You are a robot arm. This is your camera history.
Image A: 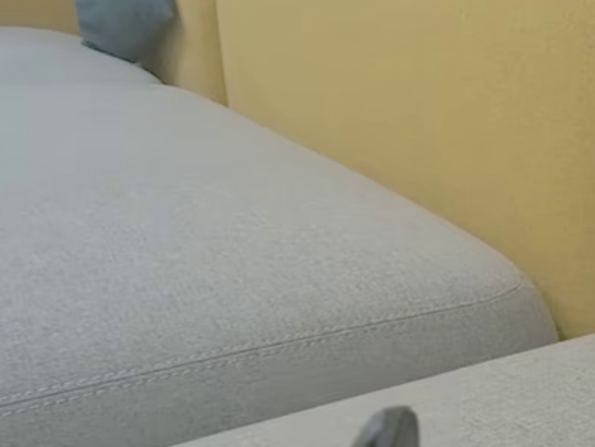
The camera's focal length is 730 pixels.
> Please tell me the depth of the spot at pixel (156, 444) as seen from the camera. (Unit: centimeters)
46.3 centimetres
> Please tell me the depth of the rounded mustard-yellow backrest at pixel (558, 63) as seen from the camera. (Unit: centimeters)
60.8 centimetres
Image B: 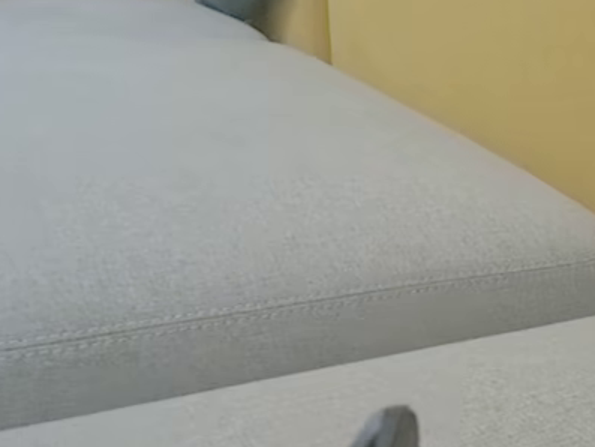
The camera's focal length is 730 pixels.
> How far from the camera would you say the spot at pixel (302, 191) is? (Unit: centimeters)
60.0 centimetres
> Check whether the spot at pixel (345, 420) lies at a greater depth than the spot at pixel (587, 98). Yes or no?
No
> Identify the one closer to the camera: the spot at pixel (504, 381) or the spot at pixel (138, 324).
The spot at pixel (504, 381)
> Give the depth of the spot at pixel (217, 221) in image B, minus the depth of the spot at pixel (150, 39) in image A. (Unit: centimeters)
-123.9 centimetres
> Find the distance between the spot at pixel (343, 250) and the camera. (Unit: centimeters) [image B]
53.1 centimetres
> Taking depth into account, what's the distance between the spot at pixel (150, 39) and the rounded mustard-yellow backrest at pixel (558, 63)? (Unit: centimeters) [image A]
130.7 centimetres
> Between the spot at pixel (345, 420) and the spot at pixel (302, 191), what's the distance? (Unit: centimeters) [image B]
32.8 centimetres
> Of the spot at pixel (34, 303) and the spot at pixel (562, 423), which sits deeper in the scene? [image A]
The spot at pixel (34, 303)
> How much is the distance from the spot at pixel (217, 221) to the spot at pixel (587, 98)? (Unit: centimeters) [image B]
37.3 centimetres
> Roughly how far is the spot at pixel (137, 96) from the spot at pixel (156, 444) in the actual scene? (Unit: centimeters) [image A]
90.2 centimetres
